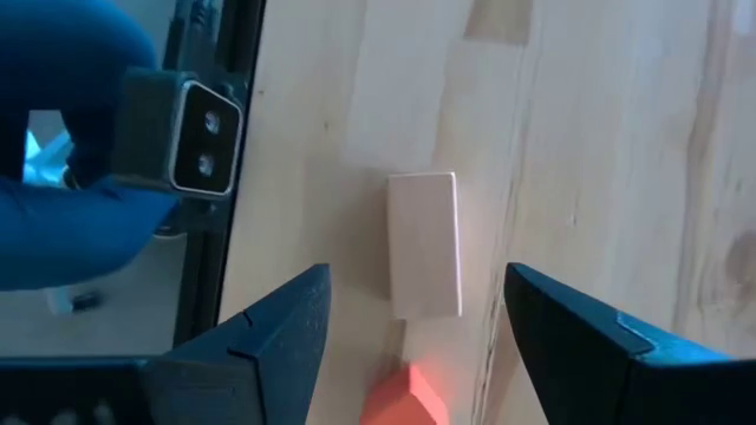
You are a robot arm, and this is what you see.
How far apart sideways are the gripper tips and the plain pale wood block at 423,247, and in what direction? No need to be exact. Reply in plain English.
The left/right gap between the gripper fingers and the plain pale wood block at 423,247 measures 6 mm to the right.
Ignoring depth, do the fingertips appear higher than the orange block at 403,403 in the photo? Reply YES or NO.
YES.
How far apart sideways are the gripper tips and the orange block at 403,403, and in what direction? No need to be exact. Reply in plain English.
The left/right gap between the gripper fingers and the orange block at 403,403 measures 3 mm to the left.
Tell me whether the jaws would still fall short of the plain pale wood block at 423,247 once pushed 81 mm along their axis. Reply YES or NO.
NO
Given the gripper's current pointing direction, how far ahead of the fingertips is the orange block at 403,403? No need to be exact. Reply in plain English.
The axial distance from the jaws to the orange block at 403,403 is 25 mm.
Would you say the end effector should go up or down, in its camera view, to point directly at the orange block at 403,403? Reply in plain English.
As shown by the wrist cam, the gripper reaches the orange block at 403,403 in aim by moving down.
